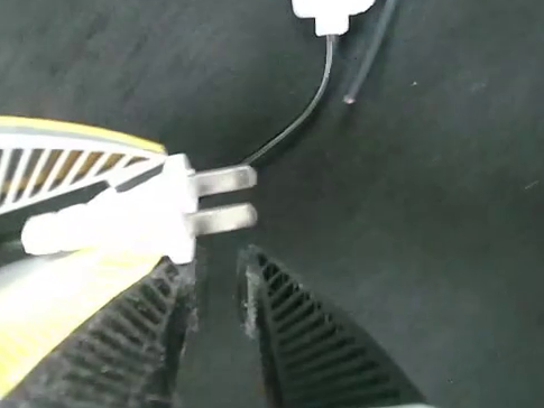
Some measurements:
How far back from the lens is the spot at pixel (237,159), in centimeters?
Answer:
23.6
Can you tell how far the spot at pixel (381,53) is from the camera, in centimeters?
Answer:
22.4
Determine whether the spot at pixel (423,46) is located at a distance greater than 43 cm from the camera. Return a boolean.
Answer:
false
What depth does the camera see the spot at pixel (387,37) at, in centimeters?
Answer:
22.2
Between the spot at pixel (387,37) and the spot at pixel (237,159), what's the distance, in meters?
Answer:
0.084
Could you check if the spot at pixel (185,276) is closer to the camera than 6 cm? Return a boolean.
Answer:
false
